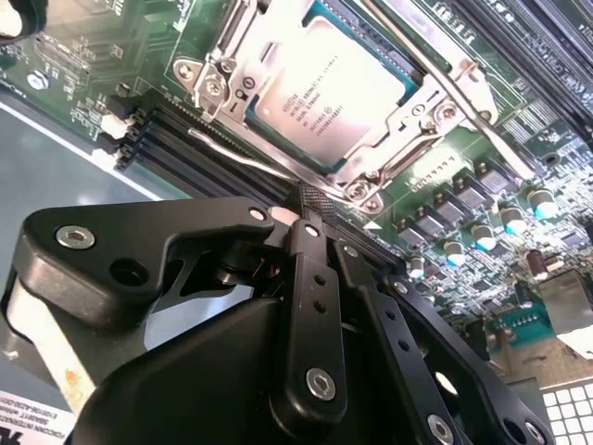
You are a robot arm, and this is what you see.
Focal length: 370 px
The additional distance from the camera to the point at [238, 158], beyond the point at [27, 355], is 86 mm.
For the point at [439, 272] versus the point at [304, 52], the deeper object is the point at [439, 272].
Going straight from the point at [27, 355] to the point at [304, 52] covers 109 mm.
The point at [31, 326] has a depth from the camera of 68 mm.
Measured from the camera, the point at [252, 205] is 119 mm away.
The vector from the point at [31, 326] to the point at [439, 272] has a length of 166 mm.
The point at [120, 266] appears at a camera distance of 71 mm.
